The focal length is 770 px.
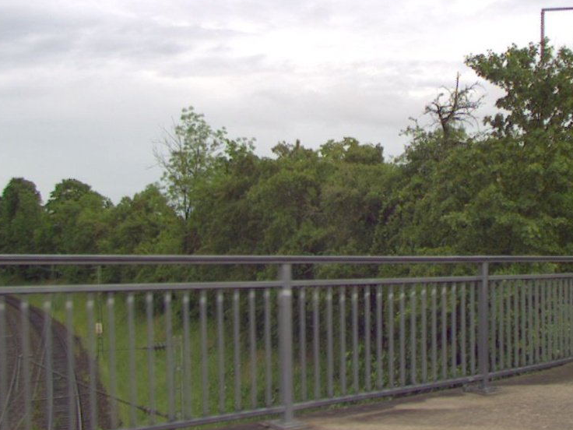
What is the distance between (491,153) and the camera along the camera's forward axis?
15.9 metres

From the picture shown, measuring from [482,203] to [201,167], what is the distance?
127 feet

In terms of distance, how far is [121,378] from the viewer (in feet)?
168

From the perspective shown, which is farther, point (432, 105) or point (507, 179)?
point (432, 105)

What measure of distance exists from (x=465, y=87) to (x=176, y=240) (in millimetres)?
33856

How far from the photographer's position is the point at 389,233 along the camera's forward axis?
2276 cm

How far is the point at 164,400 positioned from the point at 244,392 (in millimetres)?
9386

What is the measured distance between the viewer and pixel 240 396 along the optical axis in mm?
32601

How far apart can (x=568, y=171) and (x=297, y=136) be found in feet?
69.0

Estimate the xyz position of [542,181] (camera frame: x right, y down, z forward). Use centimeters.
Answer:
(487, -61, 1460)

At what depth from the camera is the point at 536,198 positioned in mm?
14915

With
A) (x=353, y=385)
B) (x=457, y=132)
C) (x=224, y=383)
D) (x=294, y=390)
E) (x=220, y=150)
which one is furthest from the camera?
(x=220, y=150)

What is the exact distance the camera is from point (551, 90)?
50.6 feet

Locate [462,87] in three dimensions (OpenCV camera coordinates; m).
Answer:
(4.49, -3.12, 19.77)

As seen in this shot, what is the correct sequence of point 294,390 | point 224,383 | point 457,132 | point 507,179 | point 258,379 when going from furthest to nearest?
point 224,383 → point 258,379 → point 294,390 → point 457,132 → point 507,179

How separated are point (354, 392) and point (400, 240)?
171 inches

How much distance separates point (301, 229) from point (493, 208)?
13.6 metres

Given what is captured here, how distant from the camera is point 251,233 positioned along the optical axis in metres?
41.8

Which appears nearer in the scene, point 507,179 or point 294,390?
point 507,179

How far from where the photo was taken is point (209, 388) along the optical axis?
35906 millimetres

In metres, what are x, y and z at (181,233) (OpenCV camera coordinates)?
(-6.92, 1.18, 51.41)

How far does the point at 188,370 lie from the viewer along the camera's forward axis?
40.0m

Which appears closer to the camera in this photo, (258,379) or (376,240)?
(376,240)
